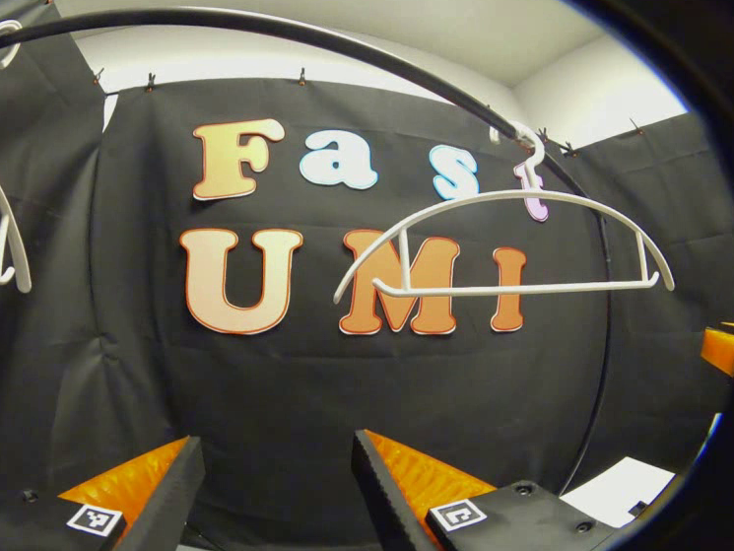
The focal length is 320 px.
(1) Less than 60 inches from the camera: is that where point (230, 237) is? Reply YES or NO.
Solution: YES
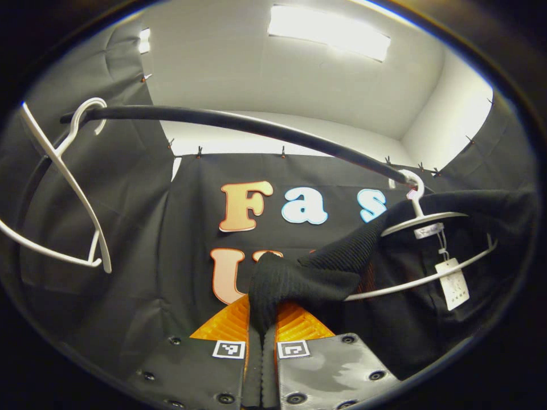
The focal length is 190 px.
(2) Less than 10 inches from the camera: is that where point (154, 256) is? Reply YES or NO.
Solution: NO
